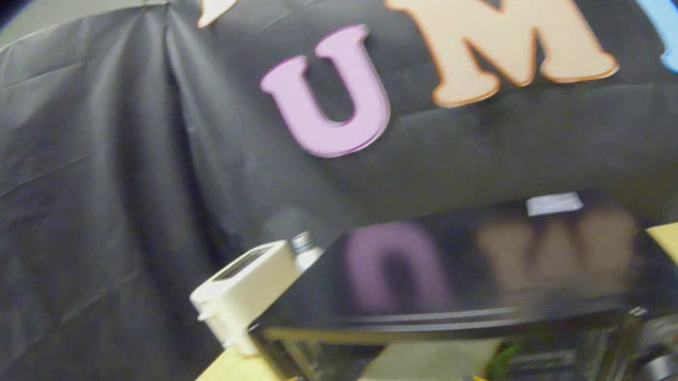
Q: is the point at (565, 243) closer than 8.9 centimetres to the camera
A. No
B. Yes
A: A
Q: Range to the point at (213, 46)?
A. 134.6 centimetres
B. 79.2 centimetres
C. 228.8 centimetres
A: B
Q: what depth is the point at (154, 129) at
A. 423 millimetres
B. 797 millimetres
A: B
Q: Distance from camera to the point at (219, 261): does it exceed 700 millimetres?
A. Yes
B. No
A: A
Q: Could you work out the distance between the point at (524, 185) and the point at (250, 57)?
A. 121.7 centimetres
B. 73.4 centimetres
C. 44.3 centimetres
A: B
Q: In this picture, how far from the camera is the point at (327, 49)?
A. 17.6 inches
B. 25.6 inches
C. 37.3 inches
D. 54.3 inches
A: B
